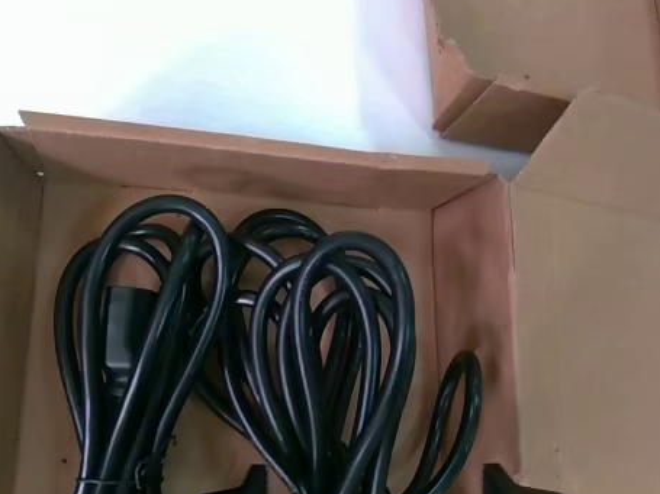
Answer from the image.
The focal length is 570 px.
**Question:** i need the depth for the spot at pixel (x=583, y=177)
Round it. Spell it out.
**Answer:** Ten inches.

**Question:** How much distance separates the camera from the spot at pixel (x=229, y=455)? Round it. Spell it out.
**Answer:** Nine inches.

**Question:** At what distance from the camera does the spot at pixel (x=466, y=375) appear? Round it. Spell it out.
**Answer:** Nine inches.

